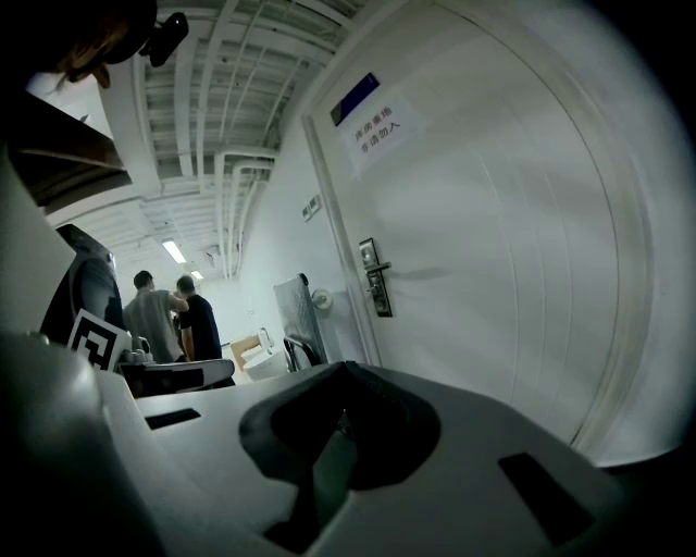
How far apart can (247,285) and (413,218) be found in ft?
13.497

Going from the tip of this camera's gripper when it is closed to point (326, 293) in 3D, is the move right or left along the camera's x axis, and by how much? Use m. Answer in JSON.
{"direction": "left", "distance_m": 0.118}

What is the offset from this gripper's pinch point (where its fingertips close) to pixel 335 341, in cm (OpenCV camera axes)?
(-7.7, 35.9, 96.3)

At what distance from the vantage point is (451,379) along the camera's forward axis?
0.490 m

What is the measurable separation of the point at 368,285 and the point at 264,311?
254.2 cm

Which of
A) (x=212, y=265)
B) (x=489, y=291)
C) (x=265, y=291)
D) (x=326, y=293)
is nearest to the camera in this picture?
(x=489, y=291)

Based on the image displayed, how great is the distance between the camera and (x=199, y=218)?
179.6cm

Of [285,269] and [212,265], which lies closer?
[285,269]

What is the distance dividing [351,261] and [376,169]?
40.2cm

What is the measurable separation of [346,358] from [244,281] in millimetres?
3988

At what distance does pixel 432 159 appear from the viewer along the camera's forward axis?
39.7 centimetres

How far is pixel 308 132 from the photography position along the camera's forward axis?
2.465 ft

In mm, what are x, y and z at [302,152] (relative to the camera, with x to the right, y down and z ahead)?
(-286, -809, 874)

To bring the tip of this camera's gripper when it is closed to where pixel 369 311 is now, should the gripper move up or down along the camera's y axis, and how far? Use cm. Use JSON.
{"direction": "down", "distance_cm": 9.2}

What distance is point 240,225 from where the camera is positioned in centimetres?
208.6

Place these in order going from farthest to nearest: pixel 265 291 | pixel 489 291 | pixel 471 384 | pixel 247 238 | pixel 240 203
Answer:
pixel 247 238 > pixel 265 291 > pixel 240 203 > pixel 471 384 > pixel 489 291

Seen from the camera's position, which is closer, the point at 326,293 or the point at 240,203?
the point at 326,293

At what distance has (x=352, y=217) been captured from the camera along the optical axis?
2.236ft

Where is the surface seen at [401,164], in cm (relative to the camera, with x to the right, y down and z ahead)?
(18.0, -38.5, 46.9)

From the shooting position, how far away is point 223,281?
4.744 metres

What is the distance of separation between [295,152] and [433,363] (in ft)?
4.689

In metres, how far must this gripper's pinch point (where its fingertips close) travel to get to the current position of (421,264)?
0.487

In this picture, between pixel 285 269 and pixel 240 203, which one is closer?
pixel 285 269

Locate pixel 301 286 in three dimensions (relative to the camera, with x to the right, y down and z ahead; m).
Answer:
(-0.241, 0.035, 0.838)

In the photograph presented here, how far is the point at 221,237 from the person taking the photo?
223.7 cm

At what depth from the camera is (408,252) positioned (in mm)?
538

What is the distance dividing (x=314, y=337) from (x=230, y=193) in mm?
1740
